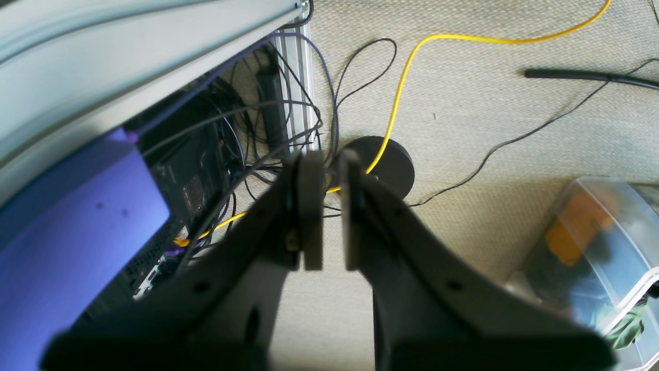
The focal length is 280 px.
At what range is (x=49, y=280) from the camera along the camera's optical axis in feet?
0.306

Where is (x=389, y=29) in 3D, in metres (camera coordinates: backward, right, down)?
(-0.541, 0.115, -0.302)

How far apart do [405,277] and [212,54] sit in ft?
0.715

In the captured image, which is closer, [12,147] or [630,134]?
[12,147]

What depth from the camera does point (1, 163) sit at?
0.308ft

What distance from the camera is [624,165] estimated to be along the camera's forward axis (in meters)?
0.661

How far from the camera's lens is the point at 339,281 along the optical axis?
41.57 inches

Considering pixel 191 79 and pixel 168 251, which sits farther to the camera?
pixel 168 251

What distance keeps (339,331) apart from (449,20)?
125.8 cm

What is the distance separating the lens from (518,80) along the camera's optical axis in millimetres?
575

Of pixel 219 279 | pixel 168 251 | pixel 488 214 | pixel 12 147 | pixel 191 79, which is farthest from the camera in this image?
pixel 488 214

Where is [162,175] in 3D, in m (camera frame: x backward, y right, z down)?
(-0.453, -0.268, -0.017)

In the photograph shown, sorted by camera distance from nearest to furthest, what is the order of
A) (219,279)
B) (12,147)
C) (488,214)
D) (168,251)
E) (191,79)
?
1. (219,279)
2. (12,147)
3. (191,79)
4. (168,251)
5. (488,214)

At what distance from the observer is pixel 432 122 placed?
64.6 centimetres

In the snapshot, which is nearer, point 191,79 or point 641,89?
point 191,79

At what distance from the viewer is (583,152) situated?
65.3cm

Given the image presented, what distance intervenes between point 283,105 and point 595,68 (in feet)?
2.064

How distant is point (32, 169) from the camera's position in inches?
4.09

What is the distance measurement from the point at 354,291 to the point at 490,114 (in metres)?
0.774

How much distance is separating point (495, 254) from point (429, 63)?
2.117 feet

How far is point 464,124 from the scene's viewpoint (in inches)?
25.29

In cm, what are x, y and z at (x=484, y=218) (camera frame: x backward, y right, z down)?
(-80.4, 44.2, 9.3)

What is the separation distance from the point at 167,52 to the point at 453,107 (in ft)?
1.948
